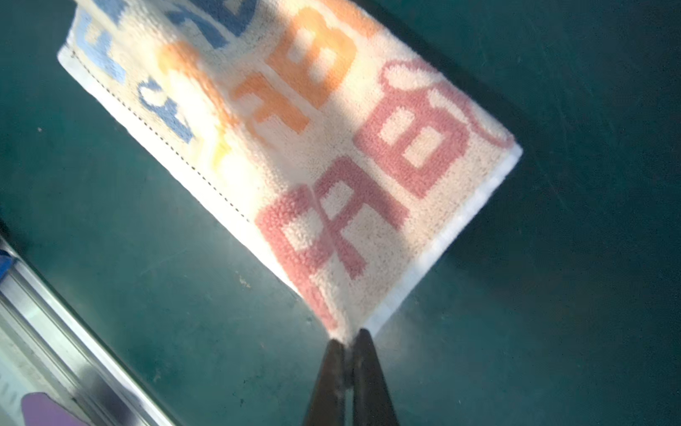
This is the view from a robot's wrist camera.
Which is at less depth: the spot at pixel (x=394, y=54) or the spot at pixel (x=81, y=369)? the spot at pixel (x=394, y=54)
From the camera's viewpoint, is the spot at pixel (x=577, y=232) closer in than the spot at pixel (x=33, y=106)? yes
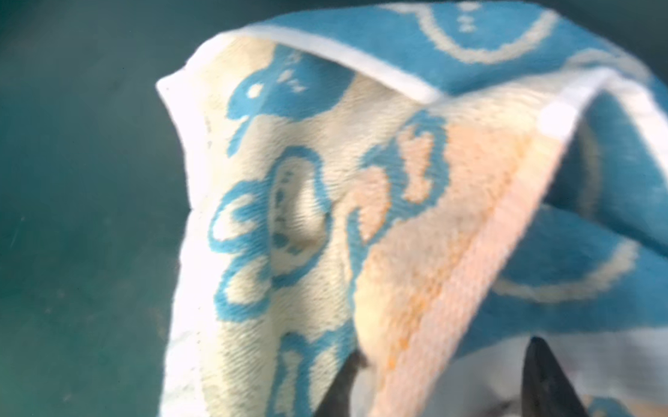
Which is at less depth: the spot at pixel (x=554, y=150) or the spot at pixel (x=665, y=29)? the spot at pixel (x=554, y=150)
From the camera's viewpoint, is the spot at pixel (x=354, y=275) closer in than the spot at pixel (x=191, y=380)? yes
